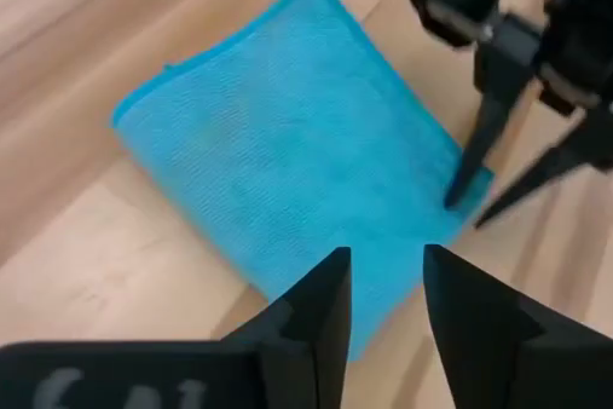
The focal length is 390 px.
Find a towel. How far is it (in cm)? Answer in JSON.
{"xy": [285, 166], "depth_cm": 20.5}
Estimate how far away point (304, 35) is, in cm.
23.2
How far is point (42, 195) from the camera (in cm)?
17.6
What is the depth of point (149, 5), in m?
0.225
